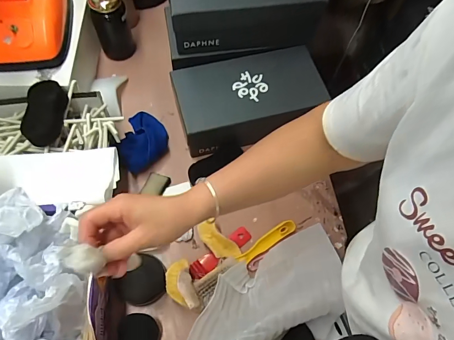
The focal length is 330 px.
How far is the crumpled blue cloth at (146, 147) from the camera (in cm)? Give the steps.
Opposite edges: (120, 160), (164, 125)
Real size ~ 11.8 cm
Apparent size = sqrt((164 - 120)**2 + (160 - 125)**2) = 56 px
Distance = focal length * real size / apparent size = 330 * 11.8 / 56 = 69.5 cm
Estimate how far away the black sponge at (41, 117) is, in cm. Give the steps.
Opposite edges: (51, 79), (36, 146)
Real size ~ 12.8 cm
Apparent size = sqrt((51 - 36)**2 + (146 - 79)**2) = 69 px
Distance = focal length * real size / apparent size = 330 * 12.8 / 69 = 61.2 cm
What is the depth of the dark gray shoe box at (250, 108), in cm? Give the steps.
Opposite edges: (180, 118), (325, 85)
Real size ~ 31.9 cm
Apparent size = sqrt((325 - 180)**2 + (118 - 85)**2) = 149 px
Distance = focal length * real size / apparent size = 330 * 31.9 / 149 = 70.7 cm
